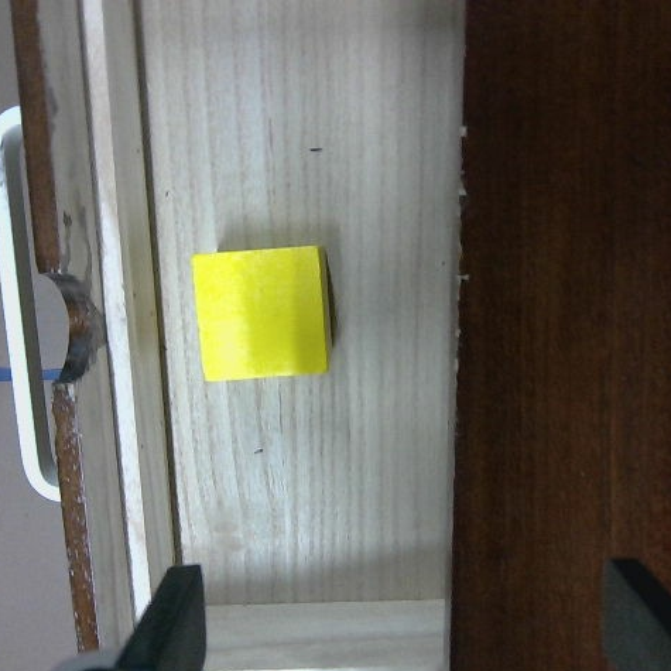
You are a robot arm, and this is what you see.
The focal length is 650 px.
1. gripper axis vs the block at 262,300: inside 4 cm? (Y/N)
N
2. does the white handle at 3,140 fall within 50 cm of gripper tips
(Y/N)
Y
3. Say the depth of the block at 262,300.
25.0 cm
